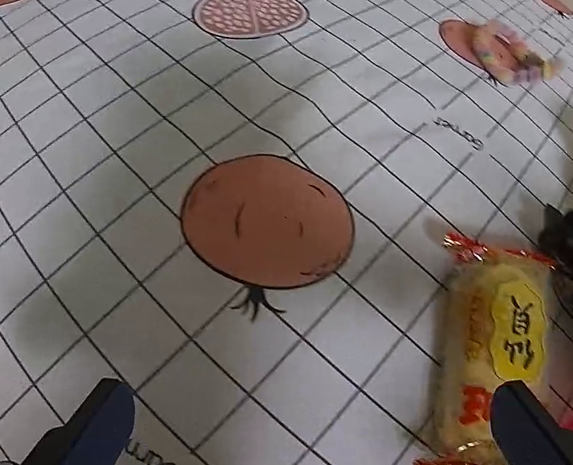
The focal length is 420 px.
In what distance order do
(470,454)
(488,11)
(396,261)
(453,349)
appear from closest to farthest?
(470,454)
(453,349)
(396,261)
(488,11)

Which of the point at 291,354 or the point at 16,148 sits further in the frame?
the point at 16,148

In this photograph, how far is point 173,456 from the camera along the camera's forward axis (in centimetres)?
12.8

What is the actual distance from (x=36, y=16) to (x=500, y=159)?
1.010ft

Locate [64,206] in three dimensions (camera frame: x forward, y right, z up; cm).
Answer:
(16.5, -9.6, 1.3)

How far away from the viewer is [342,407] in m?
0.144

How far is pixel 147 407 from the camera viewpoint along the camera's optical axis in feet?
0.442

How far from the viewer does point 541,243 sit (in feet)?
0.588

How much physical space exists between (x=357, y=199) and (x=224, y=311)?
0.076m

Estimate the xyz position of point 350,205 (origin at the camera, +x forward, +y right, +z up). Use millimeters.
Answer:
(183, 28, 12)

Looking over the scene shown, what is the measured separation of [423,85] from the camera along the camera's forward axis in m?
0.228

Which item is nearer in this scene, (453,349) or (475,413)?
(475,413)

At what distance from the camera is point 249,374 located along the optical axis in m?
0.145

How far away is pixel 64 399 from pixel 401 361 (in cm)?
13.0

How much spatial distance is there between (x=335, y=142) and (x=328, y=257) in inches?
2.38

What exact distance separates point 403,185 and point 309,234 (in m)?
0.054

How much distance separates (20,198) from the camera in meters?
0.163

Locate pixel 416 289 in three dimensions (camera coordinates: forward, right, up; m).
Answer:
(0.169, 0.054, -0.024)

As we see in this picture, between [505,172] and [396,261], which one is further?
[505,172]

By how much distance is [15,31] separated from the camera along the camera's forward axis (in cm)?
21.3

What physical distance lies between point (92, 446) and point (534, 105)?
30.1 cm

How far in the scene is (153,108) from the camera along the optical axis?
0.193m

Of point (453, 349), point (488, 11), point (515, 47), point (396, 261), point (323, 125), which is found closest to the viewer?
point (453, 349)
